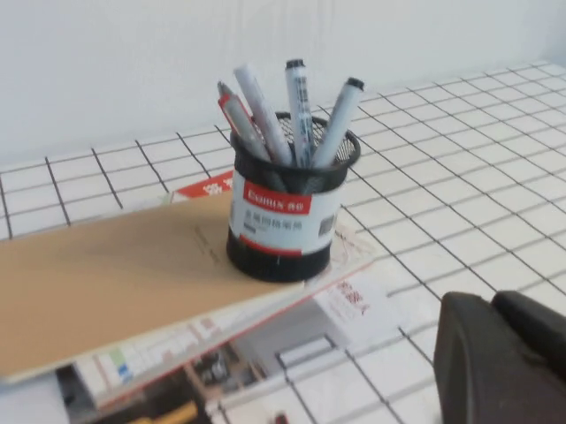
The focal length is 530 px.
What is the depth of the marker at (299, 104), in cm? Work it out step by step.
True size: about 6.8 cm
Edge pixels: (294, 59), (306, 167)
Apparent size = sqrt((306 - 294)^2 + (167 - 59)^2) = 109 px
Distance from the camera = focal length * true size / apparent size = 530 * 6.8 / 109 = 33.1 cm
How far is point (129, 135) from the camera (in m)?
0.581
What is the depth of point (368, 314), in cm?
38.8
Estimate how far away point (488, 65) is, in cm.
78.1
